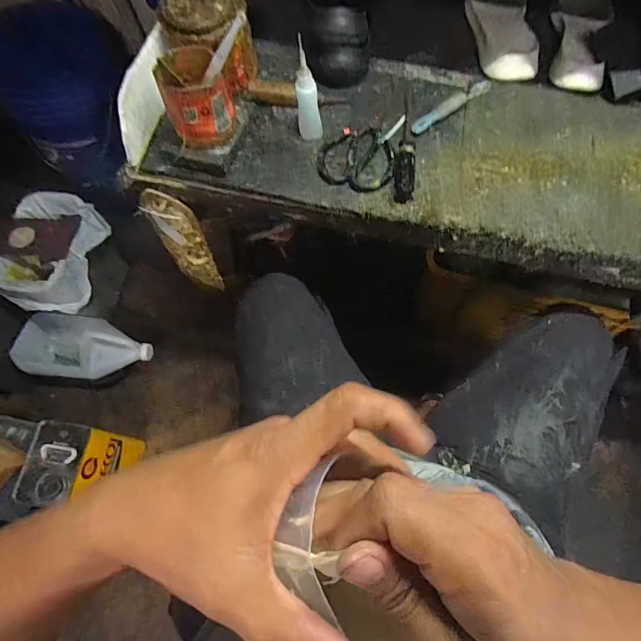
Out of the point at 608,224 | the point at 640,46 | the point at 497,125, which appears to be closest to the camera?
the point at 608,224

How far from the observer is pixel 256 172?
22.21 inches

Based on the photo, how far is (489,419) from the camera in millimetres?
478

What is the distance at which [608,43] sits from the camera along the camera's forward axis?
656 mm

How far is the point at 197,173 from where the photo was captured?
564mm

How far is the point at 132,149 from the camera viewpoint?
0.58m

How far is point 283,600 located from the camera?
154 mm

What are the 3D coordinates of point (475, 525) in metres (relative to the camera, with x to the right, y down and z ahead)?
(0.057, 0.076, 0.135)

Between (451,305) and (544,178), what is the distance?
0.44 metres

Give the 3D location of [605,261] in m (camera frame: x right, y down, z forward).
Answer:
(0.356, -0.072, 0.480)

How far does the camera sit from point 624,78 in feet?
1.86

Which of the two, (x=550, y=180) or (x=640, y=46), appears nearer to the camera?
(x=550, y=180)

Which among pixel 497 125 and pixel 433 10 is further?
pixel 433 10

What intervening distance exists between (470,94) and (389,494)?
2.028ft

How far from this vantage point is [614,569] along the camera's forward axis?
0.79 meters

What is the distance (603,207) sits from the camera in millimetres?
499

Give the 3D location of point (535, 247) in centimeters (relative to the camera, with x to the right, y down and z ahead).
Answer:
(27.4, -9.0, 49.8)

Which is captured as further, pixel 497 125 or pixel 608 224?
pixel 497 125

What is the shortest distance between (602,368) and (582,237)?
18.5 cm

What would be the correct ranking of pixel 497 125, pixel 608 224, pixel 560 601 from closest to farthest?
1. pixel 560 601
2. pixel 608 224
3. pixel 497 125

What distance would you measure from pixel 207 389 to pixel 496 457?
797 mm

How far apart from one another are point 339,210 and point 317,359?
198mm

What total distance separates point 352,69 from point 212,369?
0.75 meters
